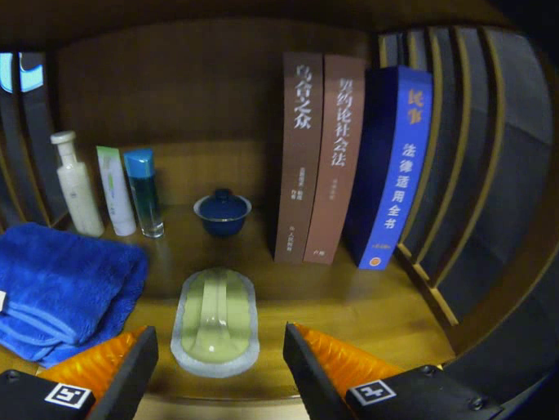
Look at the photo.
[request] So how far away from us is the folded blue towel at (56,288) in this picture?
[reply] Somewhere near 0.162 meters.
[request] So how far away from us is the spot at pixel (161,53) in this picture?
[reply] Somewhere near 0.297 meters.
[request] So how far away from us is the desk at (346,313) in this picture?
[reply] Somewhere near 0.256 meters.
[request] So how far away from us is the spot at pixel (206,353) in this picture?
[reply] Somewhere near 0.171 meters.
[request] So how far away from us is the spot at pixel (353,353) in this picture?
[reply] Somewhere near 0.103 meters.
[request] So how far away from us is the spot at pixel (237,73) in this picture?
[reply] Somewhere near 0.336 meters.
